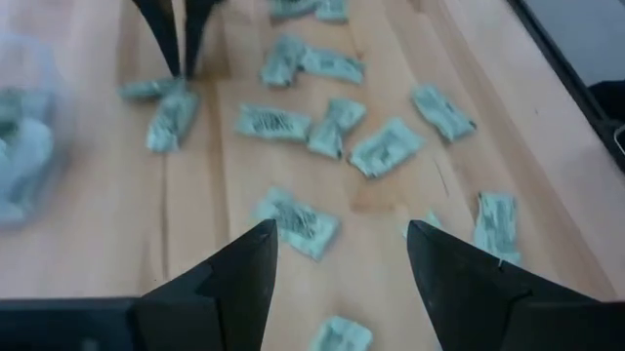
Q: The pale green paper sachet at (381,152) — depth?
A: 9.9 in
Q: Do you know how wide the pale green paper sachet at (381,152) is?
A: 1.2 in
